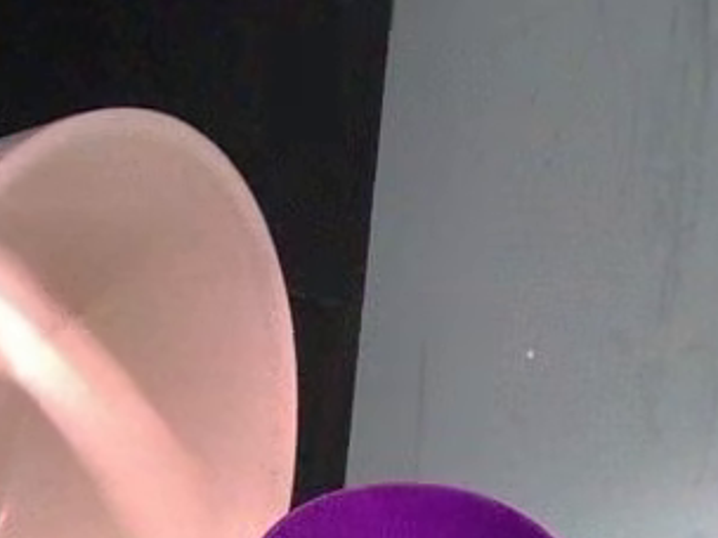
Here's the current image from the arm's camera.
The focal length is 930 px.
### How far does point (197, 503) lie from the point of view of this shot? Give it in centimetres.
about 22 centimetres

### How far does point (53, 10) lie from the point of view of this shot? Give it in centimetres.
about 25 centimetres

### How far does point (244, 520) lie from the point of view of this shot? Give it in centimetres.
about 22 centimetres

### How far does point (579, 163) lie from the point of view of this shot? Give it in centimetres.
about 76 centimetres

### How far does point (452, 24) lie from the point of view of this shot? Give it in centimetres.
about 81 centimetres

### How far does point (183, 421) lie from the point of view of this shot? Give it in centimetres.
about 23 centimetres

